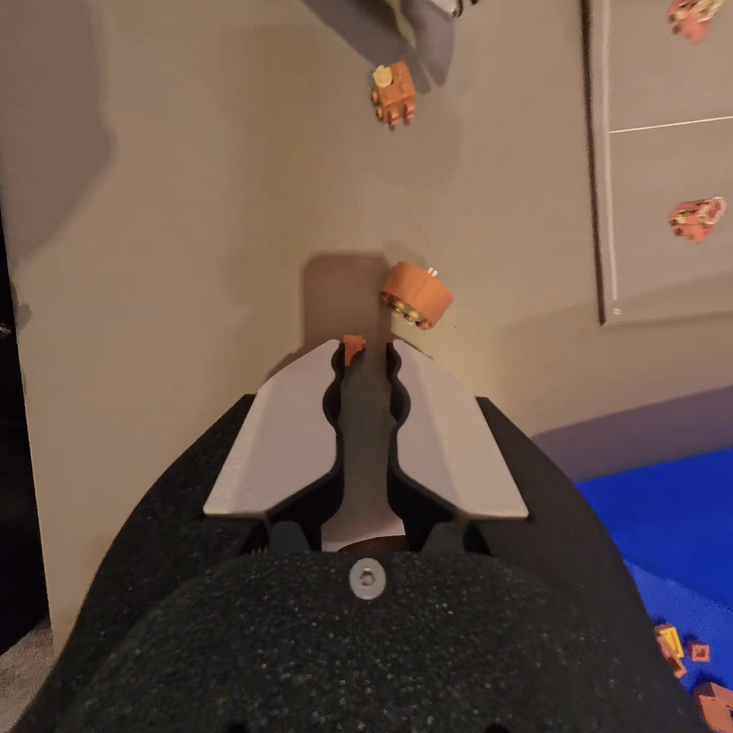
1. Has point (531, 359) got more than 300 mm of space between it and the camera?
no
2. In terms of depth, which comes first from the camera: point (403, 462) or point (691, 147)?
point (403, 462)
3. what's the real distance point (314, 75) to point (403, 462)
198 mm
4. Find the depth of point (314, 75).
160 mm
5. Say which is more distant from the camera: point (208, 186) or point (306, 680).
point (208, 186)
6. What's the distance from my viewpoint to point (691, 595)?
162 mm
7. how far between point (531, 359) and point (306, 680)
162 mm
